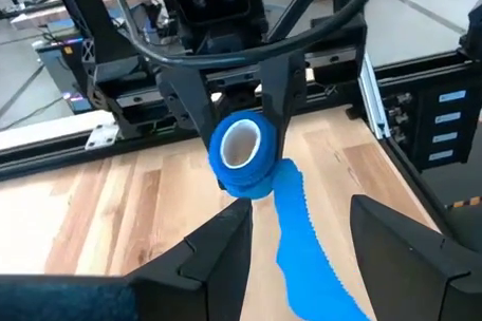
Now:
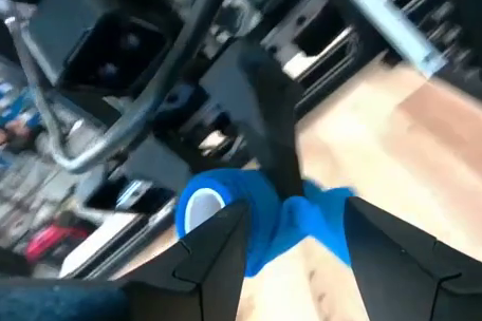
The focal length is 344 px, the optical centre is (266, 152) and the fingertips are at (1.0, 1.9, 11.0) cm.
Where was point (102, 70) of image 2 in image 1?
[195, 0]
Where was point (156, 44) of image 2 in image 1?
[241, 8]
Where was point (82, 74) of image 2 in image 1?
out of view
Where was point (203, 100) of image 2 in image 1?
[235, 67]
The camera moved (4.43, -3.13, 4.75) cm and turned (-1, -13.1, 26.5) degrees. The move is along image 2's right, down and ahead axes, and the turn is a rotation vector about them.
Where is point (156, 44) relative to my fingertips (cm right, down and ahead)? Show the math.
In image 1: (241, 8)
Lens distortion: small
Corrected for the turn = (241, 8) rotated by (1, 13.1, -26.5) degrees = (254, 11)
Shift in x = 254 − 156 = 98 px
Pixels from centre = 254 − 266 = -12 px
Depth = (focal length × move right − pixels from centre × move ahead) ÷ shift = (344 × 4.43 − (-12) × 4.75) ÷ 98 = (1523.92 − (-57)) ÷ 98 = 1580.92 ÷ 98 = 16.1 cm
Right of the camera = (x − centre x) × depth ÷ focal length = (156 − 266) × 16.1 ÷ 344 = -5.1 cm
Down from the camera = (y − centre y) × depth ÷ focal length = (44 − 152) × 16.1 ÷ 344 = -5.1 cm
From the fingertips = (right, down, depth) − fingertips = (-5.1, -5.1, 16.1) − (1.0, 1.9, 11.0) = (-6.1, -7.0, 5.1) cm
Is that point where the fingertips would close? no
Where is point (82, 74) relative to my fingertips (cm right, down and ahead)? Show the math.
In image 1: out of view, so can't triangulate
Depth by eye ≈ 14.6 cm
Right of the camera = (x − centre x) × depth ÷ focal length = (82 − 266) × 14.6 ÷ 344 = -7.8 cm
Down from the camera = (y − centre y) × depth ÷ focal length = (74 − 152) × 14.6 ÷ 344 = -3.3 cm
From the fingertips = (right, down, depth) − fingertips = (-7.8, -3.3, 14.6) − (1.0, 1.9, 11.0) = (-8.8, -5.2, 3.6) cm
Is that point where the fingertips would close? no
